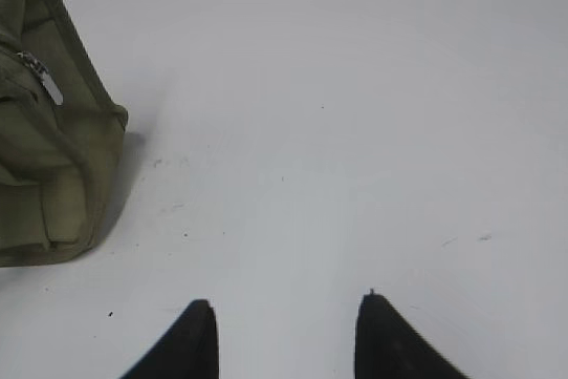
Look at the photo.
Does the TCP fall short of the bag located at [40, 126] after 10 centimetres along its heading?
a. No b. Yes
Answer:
b
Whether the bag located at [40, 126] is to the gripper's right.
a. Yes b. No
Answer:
b
